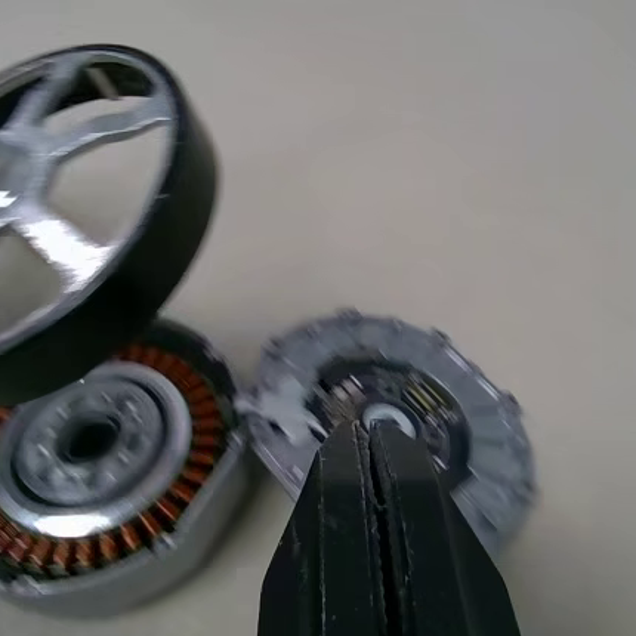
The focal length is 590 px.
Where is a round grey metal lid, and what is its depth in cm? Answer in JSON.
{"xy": [345, 366], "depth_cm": 17.3}
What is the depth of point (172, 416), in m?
0.16
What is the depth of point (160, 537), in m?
0.14
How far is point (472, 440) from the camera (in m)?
0.16
